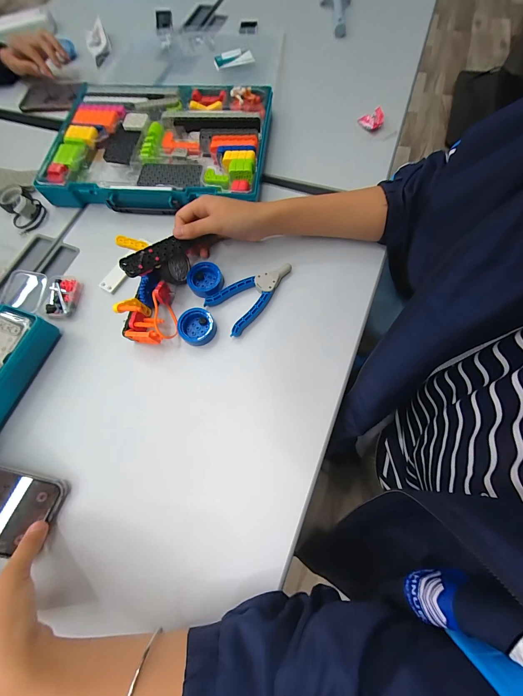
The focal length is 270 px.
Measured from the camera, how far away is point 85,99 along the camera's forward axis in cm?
51.1

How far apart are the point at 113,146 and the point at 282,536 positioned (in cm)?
63.2

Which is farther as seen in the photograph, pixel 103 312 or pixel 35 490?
pixel 103 312

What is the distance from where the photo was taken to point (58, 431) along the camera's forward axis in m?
0.339

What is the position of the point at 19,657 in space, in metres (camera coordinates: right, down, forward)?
(-0.178, 0.228, 0.202)

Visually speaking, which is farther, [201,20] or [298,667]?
[201,20]

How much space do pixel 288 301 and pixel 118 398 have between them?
260 millimetres

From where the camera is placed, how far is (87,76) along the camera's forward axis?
599 millimetres

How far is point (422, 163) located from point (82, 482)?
57.3 centimetres

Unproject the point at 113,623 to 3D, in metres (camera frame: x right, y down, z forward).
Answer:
(-0.147, 0.273, 0.270)

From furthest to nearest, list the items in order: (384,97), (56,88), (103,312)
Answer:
(384,97)
(56,88)
(103,312)

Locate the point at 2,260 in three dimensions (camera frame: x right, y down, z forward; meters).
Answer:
(-0.425, -0.143, 0.449)

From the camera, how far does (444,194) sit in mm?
290

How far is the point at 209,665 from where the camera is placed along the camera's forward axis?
0.218 m

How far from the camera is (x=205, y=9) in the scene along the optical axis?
652 mm

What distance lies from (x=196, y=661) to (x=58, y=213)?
24.35 inches

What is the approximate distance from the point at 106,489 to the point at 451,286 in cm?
40.6

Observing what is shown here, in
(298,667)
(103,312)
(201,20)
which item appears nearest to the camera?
(298,667)

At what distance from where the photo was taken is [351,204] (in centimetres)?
36.6

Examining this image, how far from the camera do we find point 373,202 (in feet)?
1.185

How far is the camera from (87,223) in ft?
1.466

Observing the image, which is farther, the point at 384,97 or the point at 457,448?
the point at 384,97

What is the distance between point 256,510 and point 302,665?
13.3 centimetres
